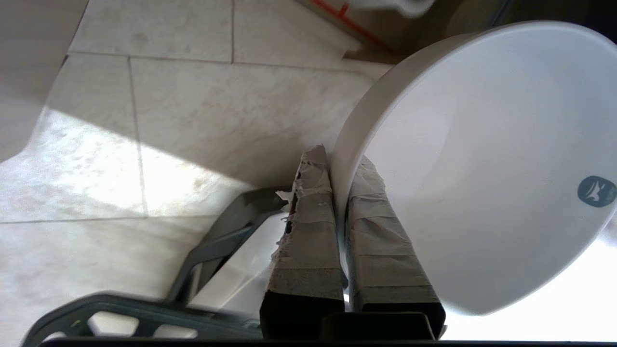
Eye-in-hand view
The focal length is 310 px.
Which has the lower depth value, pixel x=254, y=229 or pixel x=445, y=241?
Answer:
Pixel x=445, y=241.
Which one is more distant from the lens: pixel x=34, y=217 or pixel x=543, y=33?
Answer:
Pixel x=34, y=217.
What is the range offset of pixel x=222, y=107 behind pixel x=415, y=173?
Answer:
Approximately 0.489 meters.
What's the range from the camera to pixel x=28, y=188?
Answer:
Approximately 0.606 meters.
